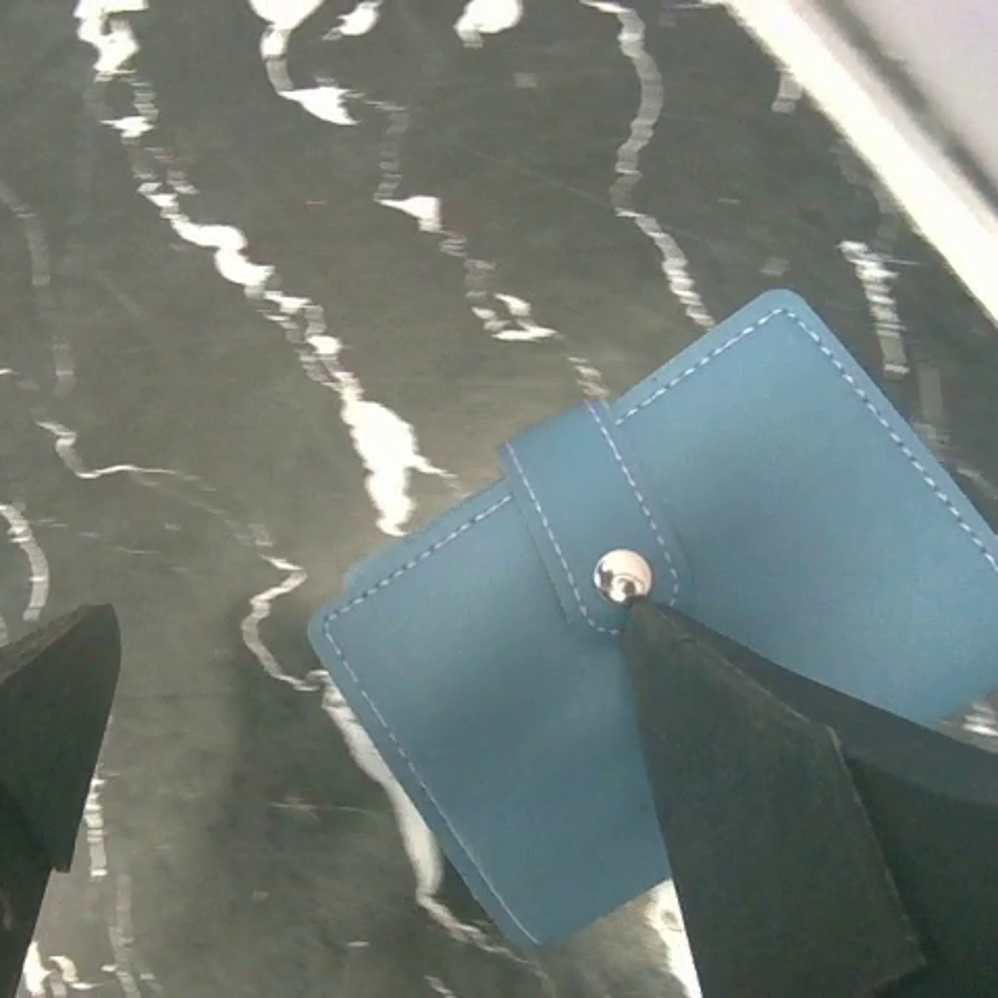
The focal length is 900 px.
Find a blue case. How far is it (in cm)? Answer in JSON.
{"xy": [749, 473], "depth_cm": 15.5}
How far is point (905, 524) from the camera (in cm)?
14.9
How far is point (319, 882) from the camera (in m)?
0.18
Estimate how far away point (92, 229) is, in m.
0.21
